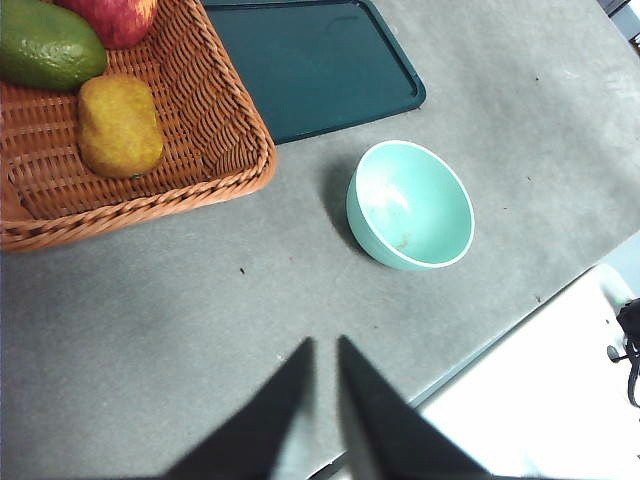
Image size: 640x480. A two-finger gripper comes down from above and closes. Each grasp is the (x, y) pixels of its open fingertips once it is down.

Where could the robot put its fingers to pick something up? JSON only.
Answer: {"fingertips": [[319, 210], [371, 215]]}

